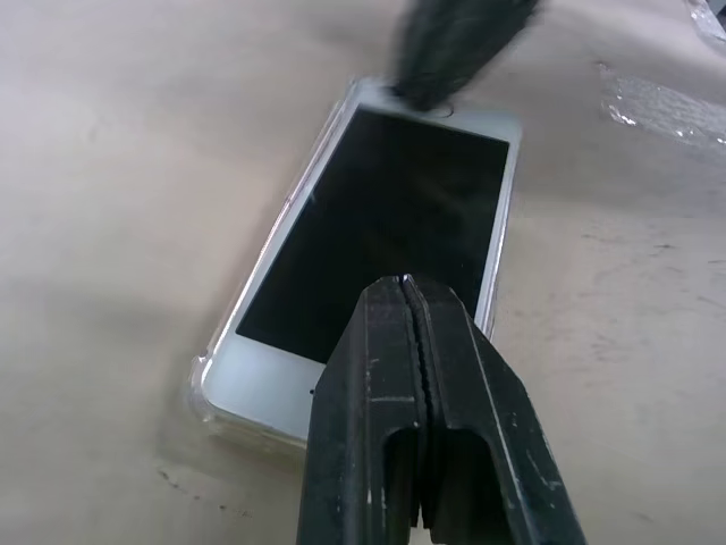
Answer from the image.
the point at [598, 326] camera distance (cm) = 12.0
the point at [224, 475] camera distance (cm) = 8.6
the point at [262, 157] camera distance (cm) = 13.9
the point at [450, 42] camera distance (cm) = 12.1
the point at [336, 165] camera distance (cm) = 13.6
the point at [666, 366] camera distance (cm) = 11.5
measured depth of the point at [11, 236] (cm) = 11.0
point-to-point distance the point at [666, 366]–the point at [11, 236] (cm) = 17.0
